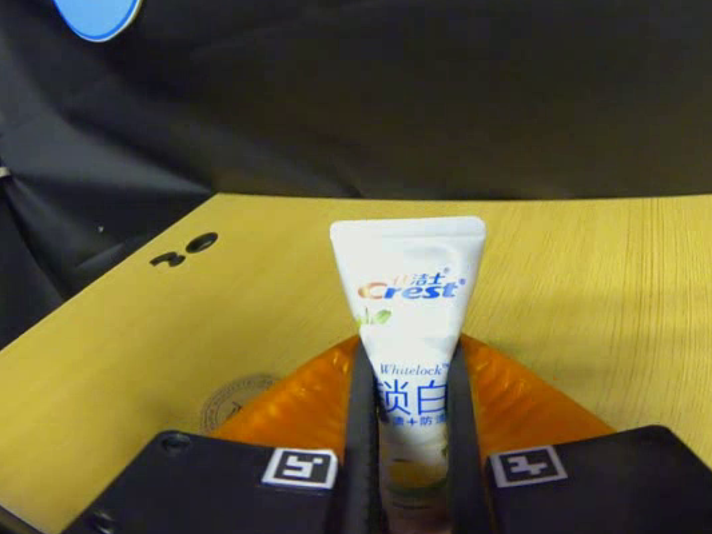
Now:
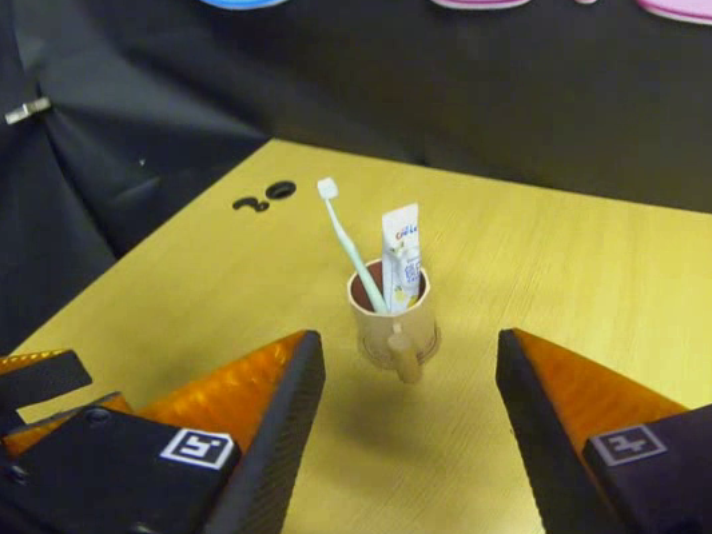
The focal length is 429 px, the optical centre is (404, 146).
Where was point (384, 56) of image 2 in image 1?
[234, 53]
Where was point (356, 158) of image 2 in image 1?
[288, 200]
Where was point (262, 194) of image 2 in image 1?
[183, 248]
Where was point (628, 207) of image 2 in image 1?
[626, 202]
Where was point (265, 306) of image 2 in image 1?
[131, 368]
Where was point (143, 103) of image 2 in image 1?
[87, 166]
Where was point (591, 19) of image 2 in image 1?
out of view
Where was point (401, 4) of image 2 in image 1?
out of view
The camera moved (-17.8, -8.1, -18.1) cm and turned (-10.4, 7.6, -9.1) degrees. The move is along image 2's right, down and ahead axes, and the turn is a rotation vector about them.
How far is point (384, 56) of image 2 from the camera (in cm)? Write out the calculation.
Match in image 1: (234, 53)
Lens distortion: too large to triangulate
Depth by eye ≈ 54.2 cm
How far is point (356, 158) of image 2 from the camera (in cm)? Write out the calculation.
Match in image 1: (288, 200)
Lens distortion: too large to triangulate
Depth by eye ≈ 78.6 cm
